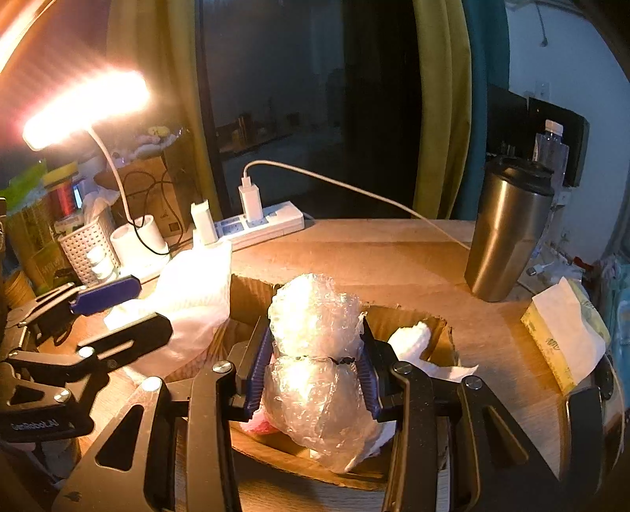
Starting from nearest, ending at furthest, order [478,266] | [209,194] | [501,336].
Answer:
1. [501,336]
2. [478,266]
3. [209,194]

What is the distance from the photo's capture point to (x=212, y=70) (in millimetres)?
479

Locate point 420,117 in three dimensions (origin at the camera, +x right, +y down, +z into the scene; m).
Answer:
(0.376, -0.482, 0.677)

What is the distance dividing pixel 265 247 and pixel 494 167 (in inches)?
13.11

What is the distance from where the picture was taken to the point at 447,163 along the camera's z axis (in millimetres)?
711

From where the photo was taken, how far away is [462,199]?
792 mm

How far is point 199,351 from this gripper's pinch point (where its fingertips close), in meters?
0.113

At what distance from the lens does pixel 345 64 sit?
22.69 inches

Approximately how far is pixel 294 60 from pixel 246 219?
0.537 metres

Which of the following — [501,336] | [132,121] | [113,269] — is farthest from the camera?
[132,121]

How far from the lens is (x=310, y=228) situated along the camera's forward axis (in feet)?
1.365

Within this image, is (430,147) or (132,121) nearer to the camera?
(132,121)

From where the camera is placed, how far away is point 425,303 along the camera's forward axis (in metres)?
0.259

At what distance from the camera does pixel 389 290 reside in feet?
0.931

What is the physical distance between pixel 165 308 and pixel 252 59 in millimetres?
691

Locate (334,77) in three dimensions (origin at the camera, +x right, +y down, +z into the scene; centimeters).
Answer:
(7.0, -55.6, 59.7)

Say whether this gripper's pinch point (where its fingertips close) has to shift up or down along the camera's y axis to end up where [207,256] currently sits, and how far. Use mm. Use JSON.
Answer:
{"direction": "up", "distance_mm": 37}

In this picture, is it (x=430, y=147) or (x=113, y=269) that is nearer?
(x=113, y=269)

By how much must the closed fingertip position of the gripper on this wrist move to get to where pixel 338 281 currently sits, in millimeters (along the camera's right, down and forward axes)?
(34, -7, 178)

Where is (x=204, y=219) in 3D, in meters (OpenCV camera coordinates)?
(-0.157, -0.056, 0.328)

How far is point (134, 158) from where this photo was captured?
1.130 feet

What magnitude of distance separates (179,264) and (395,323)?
213 mm

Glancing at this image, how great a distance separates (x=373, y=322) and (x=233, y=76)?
0.694m

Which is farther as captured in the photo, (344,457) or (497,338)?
(497,338)

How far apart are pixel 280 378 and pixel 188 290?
140 millimetres

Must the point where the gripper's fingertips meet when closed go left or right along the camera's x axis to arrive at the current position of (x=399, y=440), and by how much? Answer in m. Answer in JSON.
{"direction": "right", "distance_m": 0.023}

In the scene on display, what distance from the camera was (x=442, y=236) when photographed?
0.367m
